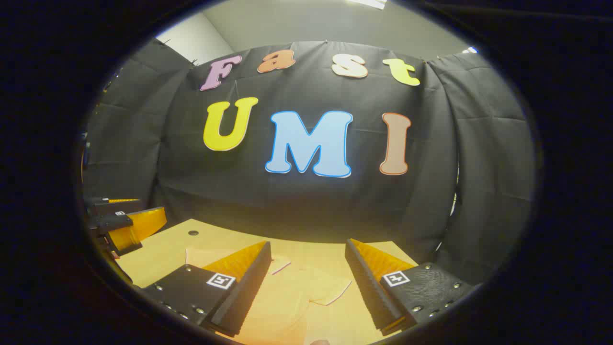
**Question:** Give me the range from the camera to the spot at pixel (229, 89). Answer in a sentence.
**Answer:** The spot at pixel (229, 89) sits about 25.1 inches away.

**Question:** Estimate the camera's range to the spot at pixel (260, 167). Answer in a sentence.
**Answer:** The spot at pixel (260, 167) sits about 24.8 inches away.

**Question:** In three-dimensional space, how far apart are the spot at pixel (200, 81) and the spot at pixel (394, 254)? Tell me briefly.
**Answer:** ~62.2 inches

